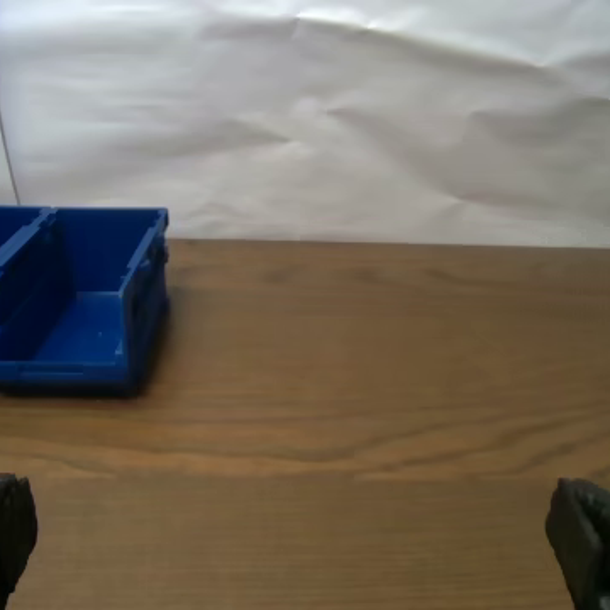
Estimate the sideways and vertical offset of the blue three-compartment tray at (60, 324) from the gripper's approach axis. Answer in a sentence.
Shift 0.199 m to the left and 0.150 m down.
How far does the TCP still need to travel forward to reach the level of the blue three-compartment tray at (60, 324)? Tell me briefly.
0.314 m from the fingertips.
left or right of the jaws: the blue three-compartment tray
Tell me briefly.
Going by the photo, left.
